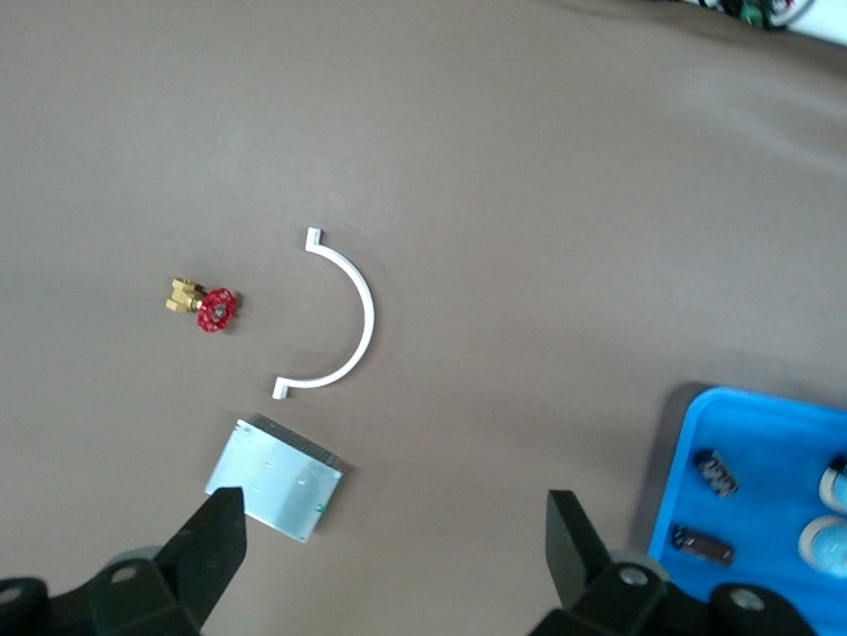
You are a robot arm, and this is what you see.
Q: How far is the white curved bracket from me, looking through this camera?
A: 564 millimetres
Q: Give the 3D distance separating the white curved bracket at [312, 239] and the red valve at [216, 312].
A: 133 millimetres
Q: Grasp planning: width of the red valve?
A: 40 millimetres
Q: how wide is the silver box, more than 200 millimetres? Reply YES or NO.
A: NO
